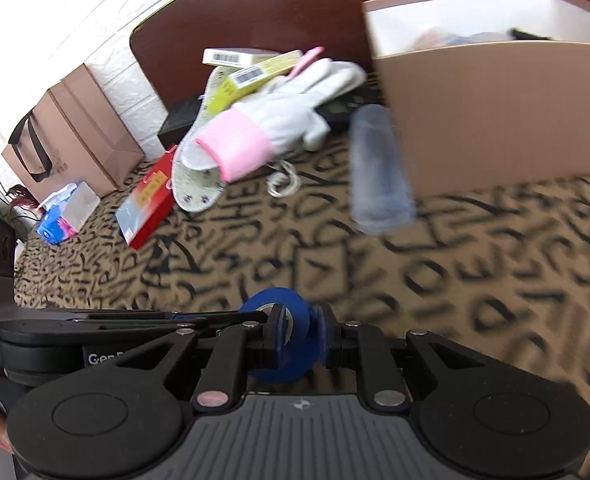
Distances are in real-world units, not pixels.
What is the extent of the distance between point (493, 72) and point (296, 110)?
0.649 ft

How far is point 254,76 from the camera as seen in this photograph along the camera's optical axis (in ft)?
0.93

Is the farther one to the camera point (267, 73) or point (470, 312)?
point (267, 73)

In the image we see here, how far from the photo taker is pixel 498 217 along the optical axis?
177 mm

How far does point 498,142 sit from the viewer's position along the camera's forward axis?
0.535 ft

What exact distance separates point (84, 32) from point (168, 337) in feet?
2.07

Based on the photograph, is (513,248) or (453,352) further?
(513,248)

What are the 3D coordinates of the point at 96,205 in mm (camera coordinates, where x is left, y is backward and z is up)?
(409, -520, 71)

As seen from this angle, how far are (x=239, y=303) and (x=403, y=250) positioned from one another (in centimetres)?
12.2

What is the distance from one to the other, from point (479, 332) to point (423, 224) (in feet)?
0.29

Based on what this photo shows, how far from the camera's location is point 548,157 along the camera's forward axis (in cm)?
15.8

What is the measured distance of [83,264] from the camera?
1.235 ft

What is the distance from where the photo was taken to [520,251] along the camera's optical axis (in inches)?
6.04

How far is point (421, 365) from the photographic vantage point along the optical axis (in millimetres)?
71

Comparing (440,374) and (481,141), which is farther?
(481,141)

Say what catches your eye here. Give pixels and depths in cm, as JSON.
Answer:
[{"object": "tissue pack", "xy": [62, 215], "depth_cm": 43.7}, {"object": "open cardboard box", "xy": [495, 113], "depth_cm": 14.6}]

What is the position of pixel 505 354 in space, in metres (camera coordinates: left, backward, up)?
(-0.110, -0.121, -0.060)

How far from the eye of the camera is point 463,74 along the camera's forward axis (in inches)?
5.22
